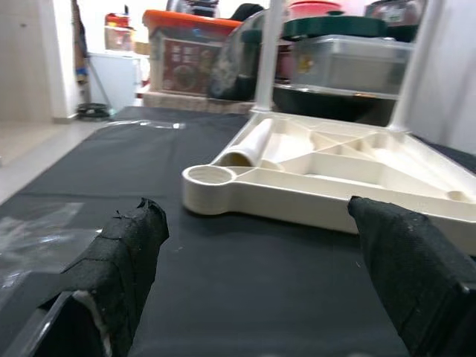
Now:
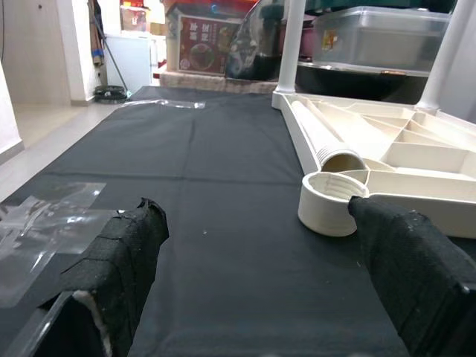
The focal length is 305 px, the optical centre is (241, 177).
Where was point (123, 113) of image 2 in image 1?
[103, 133]
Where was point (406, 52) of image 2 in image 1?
[376, 77]
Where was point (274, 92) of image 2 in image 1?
[251, 111]
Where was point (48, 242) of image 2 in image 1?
[24, 262]
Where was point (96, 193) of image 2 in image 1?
[74, 212]
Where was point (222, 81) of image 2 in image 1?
[203, 101]
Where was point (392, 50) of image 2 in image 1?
[363, 74]
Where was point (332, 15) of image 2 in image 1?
[308, 42]
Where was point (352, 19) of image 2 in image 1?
[325, 46]
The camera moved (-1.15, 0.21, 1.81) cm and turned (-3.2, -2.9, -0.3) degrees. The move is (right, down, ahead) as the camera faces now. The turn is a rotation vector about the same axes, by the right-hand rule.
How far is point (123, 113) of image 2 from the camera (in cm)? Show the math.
Match in image 1: (103, 133)
Lens distortion: small
Corrected for the turn = (103, 133) rotated by (3.2, 2.9, 0.3) degrees = (120, 116)
Disparity in x = 120 - 123 = -3 px, too small to triangulate
Depth ≈ 52.8 cm
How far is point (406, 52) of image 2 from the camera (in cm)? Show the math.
Match in image 1: (376, 77)
Lens distortion: small
Corrected for the turn = (376, 77) rotated by (3.2, 2.9, 0.3) degrees = (399, 56)
Disparity in x = 399 - 406 = -7 px, too small to triangulate
Depth ≈ 81.0 cm
